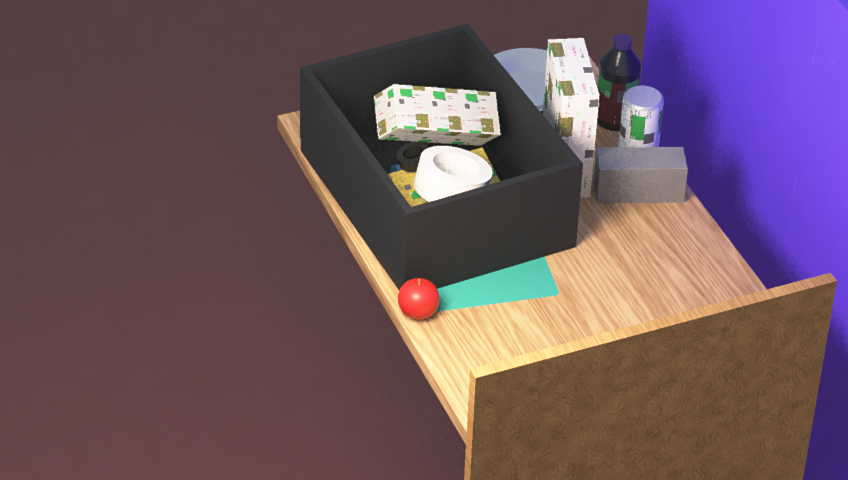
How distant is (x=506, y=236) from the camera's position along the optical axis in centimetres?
407.4

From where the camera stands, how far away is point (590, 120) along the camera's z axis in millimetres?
4152

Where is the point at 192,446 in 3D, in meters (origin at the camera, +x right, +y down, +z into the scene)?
(-0.444, 0.396, 5.049)

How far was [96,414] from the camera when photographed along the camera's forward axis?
5.11 meters

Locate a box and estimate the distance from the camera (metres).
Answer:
(436, 115), 4.133 metres

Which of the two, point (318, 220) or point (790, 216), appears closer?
point (790, 216)

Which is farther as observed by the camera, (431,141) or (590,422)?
(431,141)

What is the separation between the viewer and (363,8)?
6.16 meters

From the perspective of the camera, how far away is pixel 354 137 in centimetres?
408.4

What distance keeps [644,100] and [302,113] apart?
1.817 ft

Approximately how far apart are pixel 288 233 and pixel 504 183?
1582 millimetres

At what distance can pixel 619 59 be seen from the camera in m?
4.31

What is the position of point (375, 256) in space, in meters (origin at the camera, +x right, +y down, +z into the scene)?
(-0.076, 0.026, 4.128)

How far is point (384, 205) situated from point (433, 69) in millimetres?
388

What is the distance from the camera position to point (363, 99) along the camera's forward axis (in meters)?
4.30

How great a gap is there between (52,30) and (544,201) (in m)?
2.29

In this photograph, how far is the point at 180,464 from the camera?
5012 millimetres

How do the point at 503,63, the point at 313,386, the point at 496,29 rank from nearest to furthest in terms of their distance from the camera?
the point at 503,63 → the point at 313,386 → the point at 496,29
